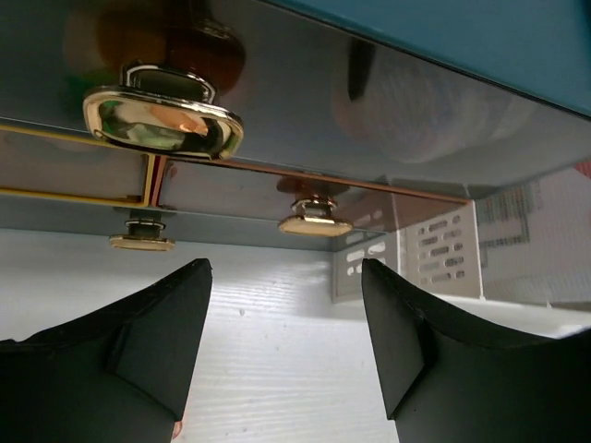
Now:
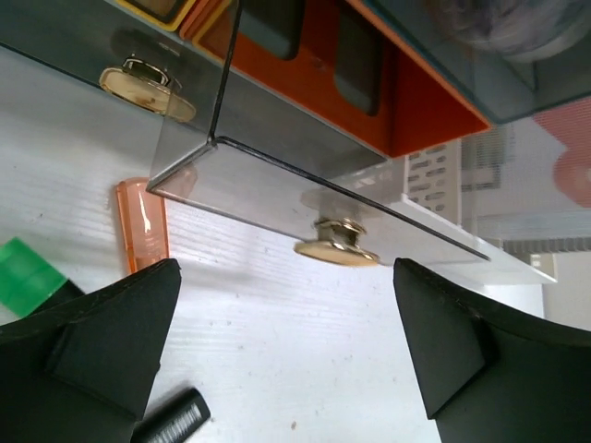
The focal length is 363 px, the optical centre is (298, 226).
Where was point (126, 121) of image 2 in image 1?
[143, 256]
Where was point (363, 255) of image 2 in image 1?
moved
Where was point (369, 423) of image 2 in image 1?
out of view
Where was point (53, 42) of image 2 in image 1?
[72, 220]
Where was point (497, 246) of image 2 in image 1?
[539, 304]
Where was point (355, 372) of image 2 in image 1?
out of view
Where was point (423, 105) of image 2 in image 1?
hidden
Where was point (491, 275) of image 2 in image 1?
[556, 320]
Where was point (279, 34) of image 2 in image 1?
hidden
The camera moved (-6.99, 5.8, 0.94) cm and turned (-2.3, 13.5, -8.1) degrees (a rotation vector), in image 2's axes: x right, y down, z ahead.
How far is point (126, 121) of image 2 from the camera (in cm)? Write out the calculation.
In image 1: (143, 256)
Lens distortion: small
Without the rotation = (143, 256) rotated by (2.3, -13.5, 8.1) degrees = (27, 213)
Disparity in x = 27 - 126 = -99 px
Pixels from centre = 27 - 298 = -271 px
Depth = (focal length * move right - pixels from centre * move ahead) / disparity = (363 * (-6.99) - (-271) * 0.94) / (-99) = (-2537.37 - (-254.74)) / (-99) = -2282.63 / (-99) = 23.1 cm
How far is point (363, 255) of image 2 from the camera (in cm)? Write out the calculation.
In image 1: it moved, so can't triangulate
Depth: about 16.1 cm
